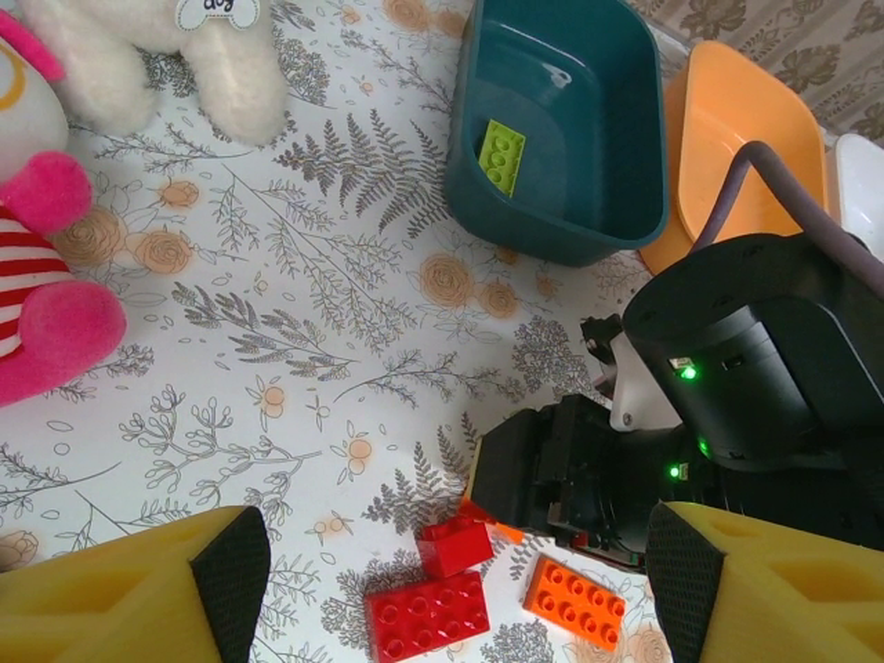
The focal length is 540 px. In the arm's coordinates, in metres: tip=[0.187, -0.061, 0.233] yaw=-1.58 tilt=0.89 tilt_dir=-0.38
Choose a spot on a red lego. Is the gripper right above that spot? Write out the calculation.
Red lego: pixel (421, 618)
Where the gripper would land: (285, 531)
Offset right in the image ≈ 0.071 m
Offset up in the image ≈ -0.043 m
Image right, in the arm's axes = (cos(yaw), sin(yaw)) = (cos(-1.58), sin(-1.58)) = (-0.009, -1.000)
Image up, in the arm's axes = (-sin(yaw), cos(yaw)) = (1.000, -0.009)
Move = offset right × image right + offset up × image up = 0.071 × (-0.009, -1.000) + (-0.043) × (1.000, -0.009) = (-0.044, -0.071) m
New position = tip + move = (0.187, -0.061) + (-0.044, -0.071) = (0.143, -0.132) m
Length of the move = √((-0.044)² + (-0.071)²) = 0.084 m
Lined up (within 0.02 m)? 0.084 ≥ 0.02, so no
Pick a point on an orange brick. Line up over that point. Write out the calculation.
Orange brick: pixel (562, 597)
Where the gripper would land: (285, 531)
Offset right in the image ≈ 0.165 m
Offset up in the image ≈ -0.039 m
Image right, in the arm's axes = (cos(yaw), sin(yaw)) = (cos(-1.58), sin(-1.58)) = (-0.009, -1.000)
Image up, in the arm's axes = (-sin(yaw), cos(yaw)) = (1.000, -0.009)
Move = offset right × image right + offset up × image up = 0.165 × (-0.009, -1.000) + (-0.039) × (1.000, -0.009) = (-0.040, -0.165) m
New position = tip + move = (0.187, -0.061) + (-0.040, -0.165) = (0.147, -0.226) m
Length of the move = √((-0.040)² + (-0.165)²) = 0.170 m
Lined up before the move (within 0.02 m)? 0.170 ≥ 0.02, so no
